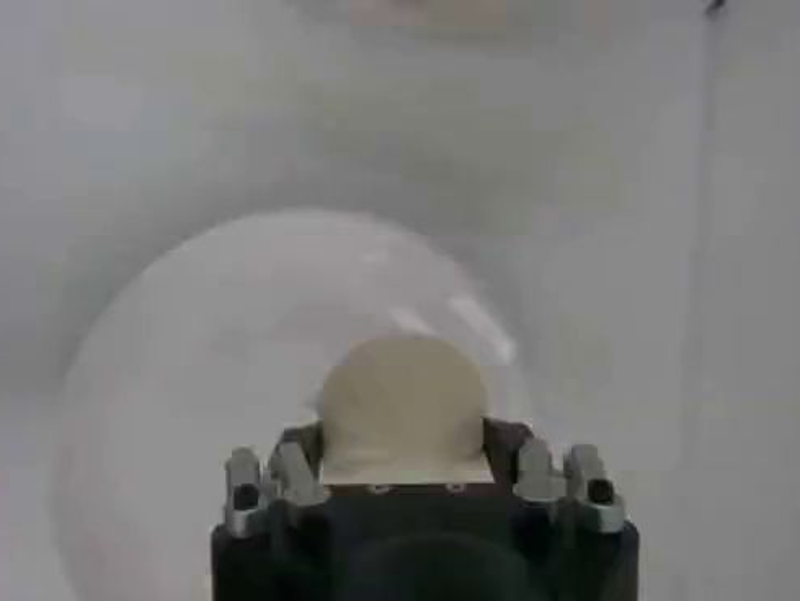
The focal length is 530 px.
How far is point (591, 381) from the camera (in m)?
0.428
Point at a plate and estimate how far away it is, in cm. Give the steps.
Position in the image: (165, 409)
Edge pixels: (56, 497), (463, 272)
Apparent size = √((463 - 56)² + (497 - 272)²) = 465 px
Real size ≈ 27.9 cm
Distance from the camera = focal length · real size / apparent size = 530 · 27.9 / 465 = 31.8 cm
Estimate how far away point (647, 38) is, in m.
0.451
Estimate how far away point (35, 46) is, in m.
0.309
